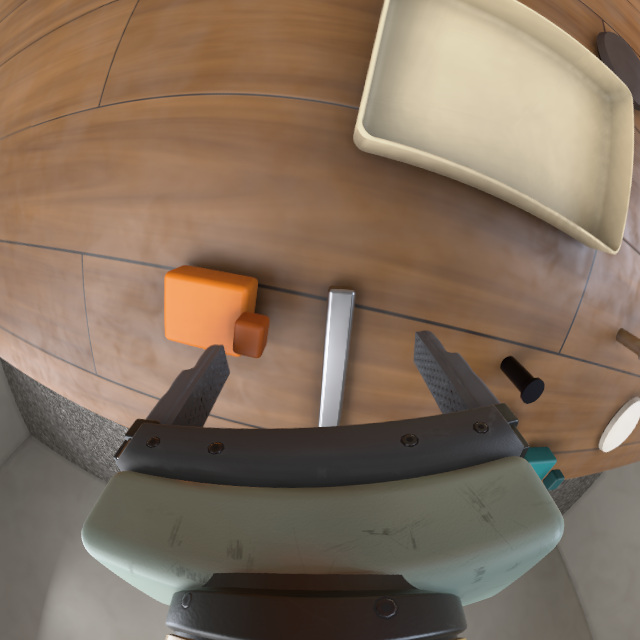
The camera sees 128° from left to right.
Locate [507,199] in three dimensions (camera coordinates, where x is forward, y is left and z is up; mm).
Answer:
(148, -124, 79)

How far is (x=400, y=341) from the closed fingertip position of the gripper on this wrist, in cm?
7.1

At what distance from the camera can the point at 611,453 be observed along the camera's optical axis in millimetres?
265

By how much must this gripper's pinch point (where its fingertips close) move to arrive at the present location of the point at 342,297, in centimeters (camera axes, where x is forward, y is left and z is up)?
(1.7, -1.5, 3.4)

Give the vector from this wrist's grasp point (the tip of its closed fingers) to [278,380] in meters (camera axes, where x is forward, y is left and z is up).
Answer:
(0.057, 0.032, -0.028)

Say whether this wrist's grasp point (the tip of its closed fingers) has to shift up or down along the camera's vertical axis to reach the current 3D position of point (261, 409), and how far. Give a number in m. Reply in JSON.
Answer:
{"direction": "down", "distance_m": 0.057}

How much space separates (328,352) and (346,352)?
0.041ft

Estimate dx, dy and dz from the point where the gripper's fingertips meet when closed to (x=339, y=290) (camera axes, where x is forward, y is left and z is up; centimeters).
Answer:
(1.7, -1.3, 3.8)

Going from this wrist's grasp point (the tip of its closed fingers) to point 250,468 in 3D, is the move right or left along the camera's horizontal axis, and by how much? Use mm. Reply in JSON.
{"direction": "left", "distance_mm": 16}

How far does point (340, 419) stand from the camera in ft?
0.72

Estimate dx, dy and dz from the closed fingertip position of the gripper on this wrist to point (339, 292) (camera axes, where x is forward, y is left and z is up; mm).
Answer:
(17, -13, 37)

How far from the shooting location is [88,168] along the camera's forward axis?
0.16 metres

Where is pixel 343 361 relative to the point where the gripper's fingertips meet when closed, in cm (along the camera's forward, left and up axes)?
(3.4, -1.7, -0.9)

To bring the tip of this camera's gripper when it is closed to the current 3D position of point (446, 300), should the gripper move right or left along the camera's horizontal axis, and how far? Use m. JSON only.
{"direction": "right", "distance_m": 0.090}

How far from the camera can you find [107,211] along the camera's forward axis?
174mm

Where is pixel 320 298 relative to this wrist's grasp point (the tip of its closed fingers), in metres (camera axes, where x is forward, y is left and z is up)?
(0.031, -0.001, 0.034)

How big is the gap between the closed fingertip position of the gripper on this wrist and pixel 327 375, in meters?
0.04

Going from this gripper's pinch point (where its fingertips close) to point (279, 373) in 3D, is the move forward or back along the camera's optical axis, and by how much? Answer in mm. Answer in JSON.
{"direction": "forward", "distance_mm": 55}

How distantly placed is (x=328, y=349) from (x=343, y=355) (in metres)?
0.01

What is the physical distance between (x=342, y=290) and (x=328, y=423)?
10.9 centimetres
